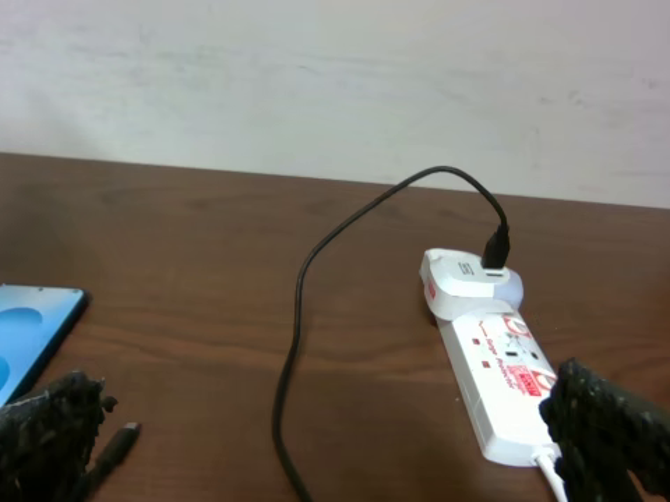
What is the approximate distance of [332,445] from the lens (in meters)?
0.270

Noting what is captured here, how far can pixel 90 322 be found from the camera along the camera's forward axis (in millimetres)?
334

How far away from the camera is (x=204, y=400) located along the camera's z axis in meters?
0.287

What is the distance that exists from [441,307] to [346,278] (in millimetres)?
97

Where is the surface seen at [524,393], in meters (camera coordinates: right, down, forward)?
(0.119, 0.090, 0.290)

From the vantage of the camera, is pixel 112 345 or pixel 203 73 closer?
pixel 112 345

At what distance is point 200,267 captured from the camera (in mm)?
408

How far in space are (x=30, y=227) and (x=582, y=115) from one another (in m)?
0.640

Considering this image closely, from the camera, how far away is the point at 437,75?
21.22 inches

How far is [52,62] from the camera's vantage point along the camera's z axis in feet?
1.710

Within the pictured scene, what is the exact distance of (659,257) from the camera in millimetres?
510

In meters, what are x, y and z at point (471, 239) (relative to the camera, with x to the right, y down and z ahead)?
(0.149, -0.013, 0.505)

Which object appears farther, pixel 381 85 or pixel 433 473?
pixel 381 85

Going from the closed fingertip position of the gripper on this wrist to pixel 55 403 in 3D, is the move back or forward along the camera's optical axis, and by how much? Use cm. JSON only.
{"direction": "back", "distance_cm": 1.8}

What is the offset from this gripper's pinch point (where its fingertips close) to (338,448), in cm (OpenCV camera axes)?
(0.6, 8.3, 17.4)

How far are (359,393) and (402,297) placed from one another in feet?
0.391

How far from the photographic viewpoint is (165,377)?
0.298 m

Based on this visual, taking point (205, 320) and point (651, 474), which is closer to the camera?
point (651, 474)

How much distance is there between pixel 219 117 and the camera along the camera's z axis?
1.833ft

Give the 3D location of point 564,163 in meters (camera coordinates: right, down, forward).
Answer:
(0.297, -0.113, 0.597)

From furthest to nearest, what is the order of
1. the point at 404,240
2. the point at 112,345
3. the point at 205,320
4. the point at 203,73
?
1. the point at 203,73
2. the point at 404,240
3. the point at 205,320
4. the point at 112,345

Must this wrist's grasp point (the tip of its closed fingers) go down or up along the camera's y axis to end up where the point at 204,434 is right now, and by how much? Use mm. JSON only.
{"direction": "down", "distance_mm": 75}

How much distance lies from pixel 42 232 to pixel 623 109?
67.3 cm

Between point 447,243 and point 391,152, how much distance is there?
15.9 cm

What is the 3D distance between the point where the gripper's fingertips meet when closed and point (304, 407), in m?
0.207

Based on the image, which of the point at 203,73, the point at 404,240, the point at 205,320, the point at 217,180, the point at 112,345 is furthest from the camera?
the point at 217,180

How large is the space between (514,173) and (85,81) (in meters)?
0.553
